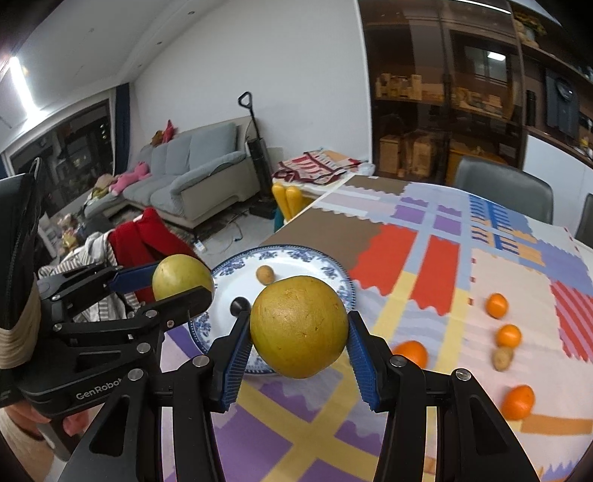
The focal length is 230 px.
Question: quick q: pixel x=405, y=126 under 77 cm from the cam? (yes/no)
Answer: No.

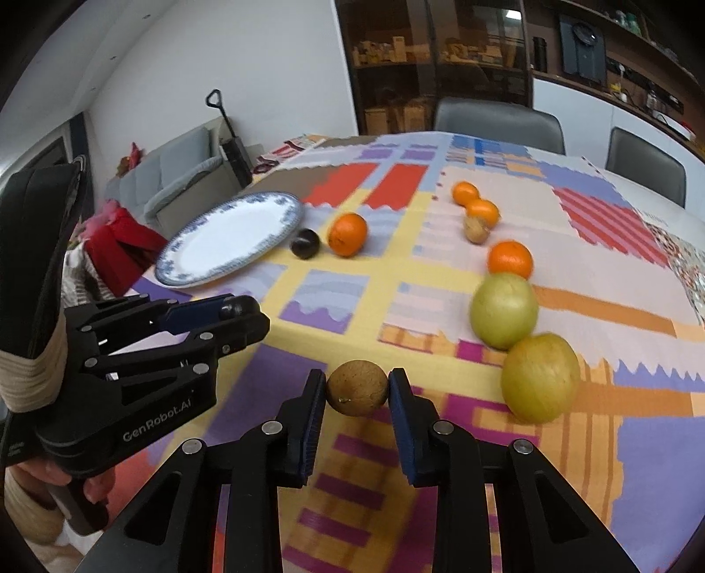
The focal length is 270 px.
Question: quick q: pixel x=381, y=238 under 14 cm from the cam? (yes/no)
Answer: No.

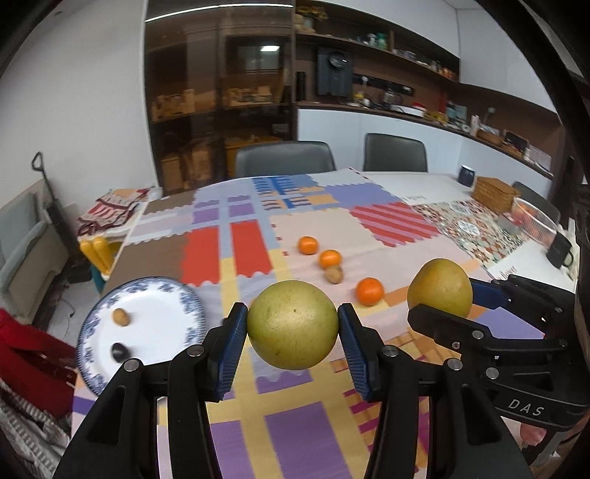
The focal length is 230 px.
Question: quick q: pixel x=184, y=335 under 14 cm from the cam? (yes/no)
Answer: No.

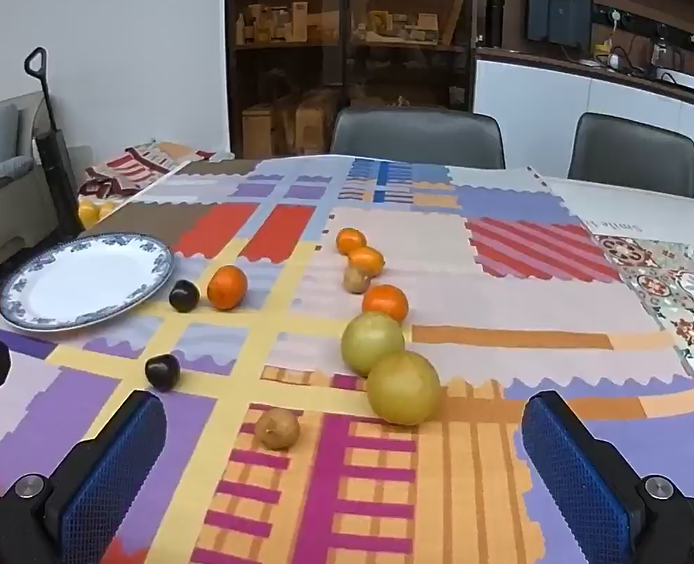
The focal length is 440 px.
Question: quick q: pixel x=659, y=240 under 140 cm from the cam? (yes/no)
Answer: Yes.

